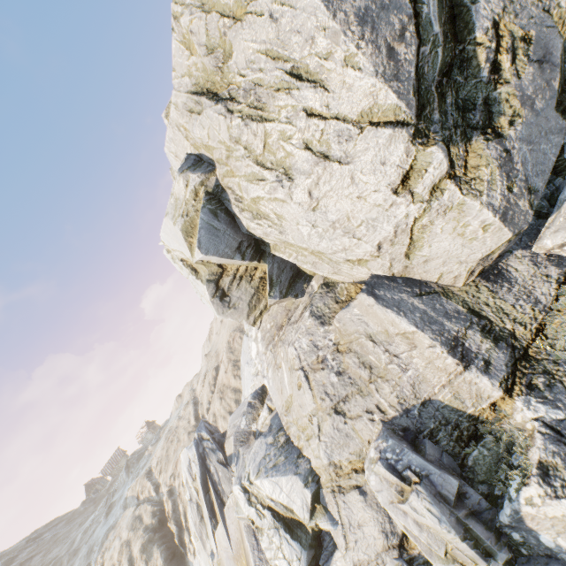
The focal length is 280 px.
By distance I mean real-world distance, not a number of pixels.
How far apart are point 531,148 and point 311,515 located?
47.9 ft

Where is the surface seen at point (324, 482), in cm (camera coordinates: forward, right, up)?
(1163, 169, -820)

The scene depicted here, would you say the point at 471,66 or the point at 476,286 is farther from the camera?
the point at 476,286

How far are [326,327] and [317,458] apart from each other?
17.9ft

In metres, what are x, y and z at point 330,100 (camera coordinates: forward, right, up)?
(8.22, 1.37, 5.30)

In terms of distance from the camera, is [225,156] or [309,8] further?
[225,156]

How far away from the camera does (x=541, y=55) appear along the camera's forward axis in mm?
7352

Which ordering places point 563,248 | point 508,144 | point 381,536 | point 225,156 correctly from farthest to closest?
1. point 225,156
2. point 381,536
3. point 563,248
4. point 508,144

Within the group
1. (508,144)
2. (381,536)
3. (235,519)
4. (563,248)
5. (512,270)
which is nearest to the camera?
(508,144)

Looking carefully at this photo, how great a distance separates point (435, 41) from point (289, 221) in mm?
6630

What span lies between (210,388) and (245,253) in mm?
30107

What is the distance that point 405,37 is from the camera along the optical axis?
7.25 m

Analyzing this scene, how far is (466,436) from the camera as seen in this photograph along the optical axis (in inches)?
347

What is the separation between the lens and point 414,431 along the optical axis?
9.63 metres

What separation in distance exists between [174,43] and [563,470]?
18349 mm

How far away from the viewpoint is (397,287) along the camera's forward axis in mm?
10484

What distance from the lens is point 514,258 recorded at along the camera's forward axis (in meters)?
8.97

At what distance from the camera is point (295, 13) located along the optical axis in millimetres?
7773

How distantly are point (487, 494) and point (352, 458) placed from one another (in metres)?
4.27

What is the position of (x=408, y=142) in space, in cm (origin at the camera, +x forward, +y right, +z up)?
(760, 336, 376)

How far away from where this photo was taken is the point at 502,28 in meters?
7.38

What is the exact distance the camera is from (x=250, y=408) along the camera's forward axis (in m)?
17.3

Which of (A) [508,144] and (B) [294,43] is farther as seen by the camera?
(B) [294,43]
